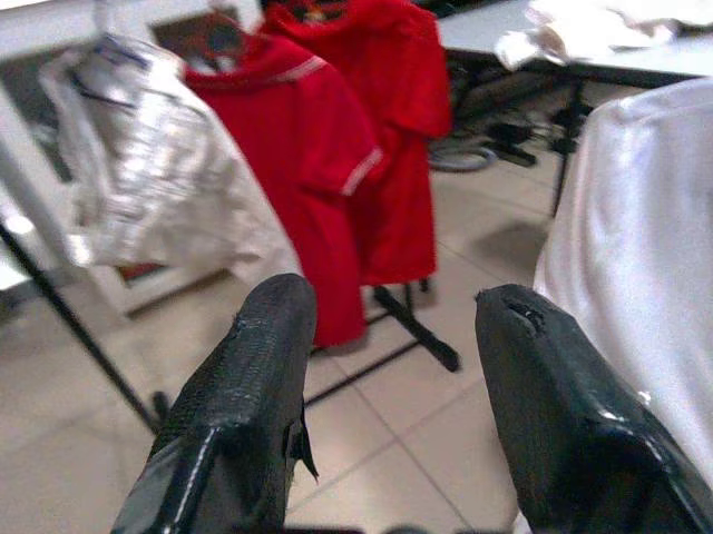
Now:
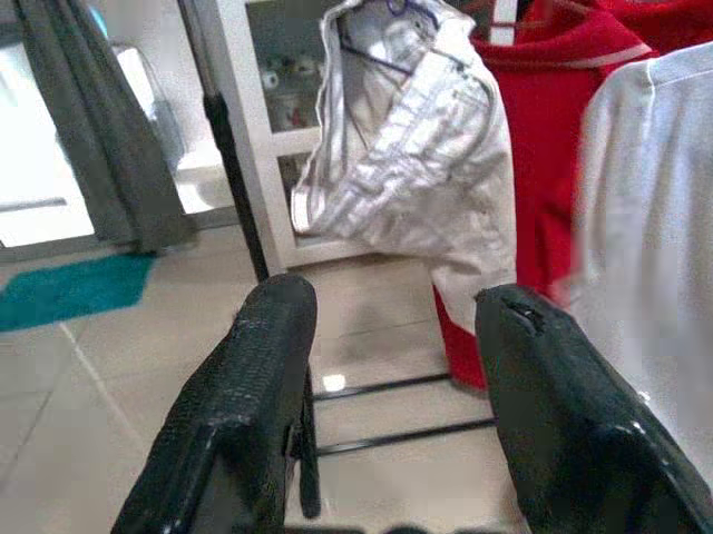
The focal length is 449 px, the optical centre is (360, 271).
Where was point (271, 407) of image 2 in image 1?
on the gripper
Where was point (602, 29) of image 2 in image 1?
[286, 51]
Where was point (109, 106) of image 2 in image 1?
out of view
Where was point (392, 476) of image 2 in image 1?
hidden
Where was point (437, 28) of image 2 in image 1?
[148, 71]
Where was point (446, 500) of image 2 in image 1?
[317, 459]
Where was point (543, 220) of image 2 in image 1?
[304, 203]
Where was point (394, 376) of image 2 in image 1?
hidden
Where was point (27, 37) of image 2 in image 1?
out of view
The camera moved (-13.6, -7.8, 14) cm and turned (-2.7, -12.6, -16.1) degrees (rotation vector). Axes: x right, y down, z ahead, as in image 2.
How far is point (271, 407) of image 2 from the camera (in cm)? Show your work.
Same point in image 1: it moves with the camera, so can't triangulate
Estimated depth: about 6.2 cm
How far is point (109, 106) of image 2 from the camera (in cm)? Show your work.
Same point in image 1: out of view, so can't triangulate
Estimated depth: about 119.7 cm
